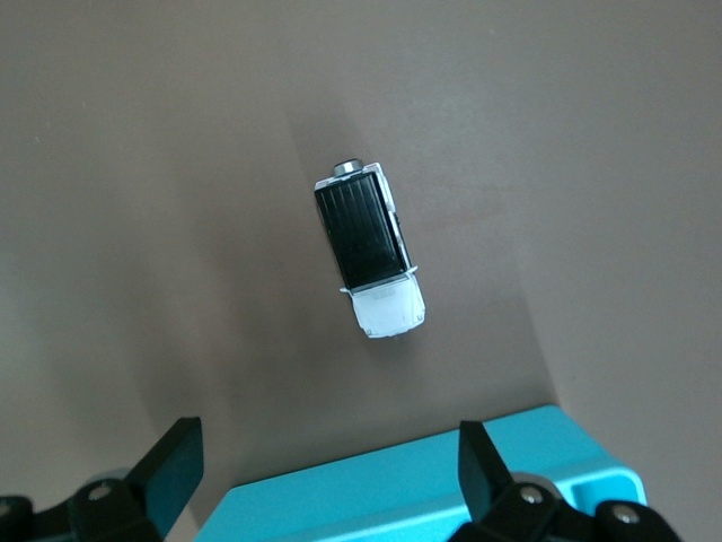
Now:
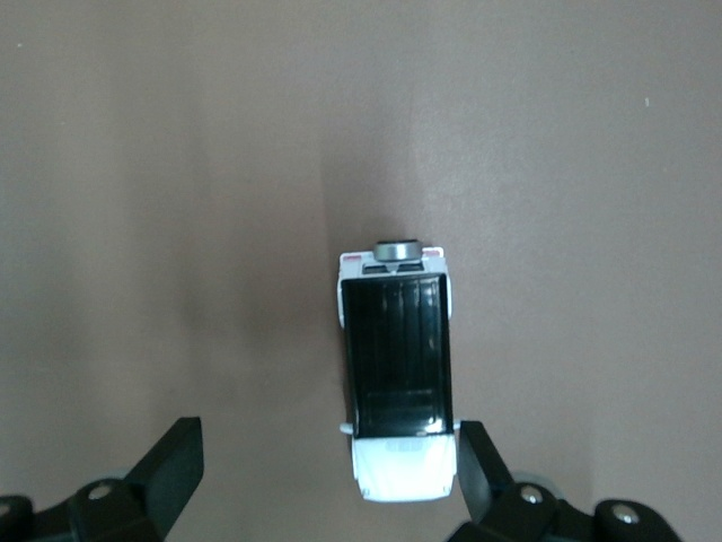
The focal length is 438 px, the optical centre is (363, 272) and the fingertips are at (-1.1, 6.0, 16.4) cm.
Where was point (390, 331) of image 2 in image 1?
[350, 214]
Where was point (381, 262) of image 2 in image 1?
[338, 178]
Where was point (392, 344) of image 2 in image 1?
[353, 222]
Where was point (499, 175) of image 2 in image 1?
[407, 107]
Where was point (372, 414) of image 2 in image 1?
[354, 271]
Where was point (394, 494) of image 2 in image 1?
[387, 329]
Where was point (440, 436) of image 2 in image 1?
[404, 280]
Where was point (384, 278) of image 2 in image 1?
[338, 183]
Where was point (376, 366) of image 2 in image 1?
[347, 238]
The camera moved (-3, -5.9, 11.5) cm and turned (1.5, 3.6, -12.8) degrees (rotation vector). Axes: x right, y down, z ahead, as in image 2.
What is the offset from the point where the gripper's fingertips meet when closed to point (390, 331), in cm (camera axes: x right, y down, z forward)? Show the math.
Same point in image 1: (350, 214)
Lens distortion: small
Without the rotation = (350, 214) rotated by (-1.5, -3.6, 12.8) degrees = (335, 221)
Parallax in y = 221 − 331 = -110 px
Pixels from centre = 221 − 272 = -51 px
Depth = (focal length × move down − pixels from centre × move ahead) ÷ parallax = (438 × (-5.9) − (-51) × 11.5) ÷ (-110) = (-2584.2 − (-586.5)) ÷ (-110) = -1997.7 ÷ (-110) = 18.2 cm
Right of the camera = (x − centre x) × depth ÷ focal length = (390 − 363) × 18.2 ÷ 438 = 1.1 cm
Down from the camera = (y − centre y) × depth ÷ focal length = (331 − 272) × 18.2 ÷ 438 = 2.5 cm
Offset = (right, down, depth) − fingertips = (1.1, 2.5, 18.2) − (-1.1, 6.0, 16.4) = (2.2, -3.5, 1.8) cm
Between the fingers? no
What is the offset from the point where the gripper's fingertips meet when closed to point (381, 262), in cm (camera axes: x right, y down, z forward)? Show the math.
Same point in image 1: (338, 178)
Lens distortion: small
Without the rotation = (338, 178) rotated by (-1.5, -3.6, 12.8) degrees = (331, 183)
Parallax in y = 183 − 262 = -79 px
Pixels from centre = 183 − 272 = -89 px
Depth = (focal length × move down − pixels from centre × move ahead) ÷ parallax = (438 × (-5.9) − (-89) × 11.5) ÷ (-79) = (-2584.2 − (-1023.5)) ÷ (-79) = -1560.7 ÷ (-79) = 19.8 cm
Right of the camera = (x − centre x) × depth ÷ focal length = (381 − 363) × 19.8 ÷ 438 = 0.8 cm
Down from the camera = (y − centre y) × depth ÷ focal length = (262 − 272) × 19.8 ÷ 438 = -0.5 cm
Offset = (right, down, depth) − fingertips = (0.8, -0.5, 19.8) − (-1.1, 6.0, 16.4) = (1.9, -6.5, 3.4) cm
Between the fingers? no
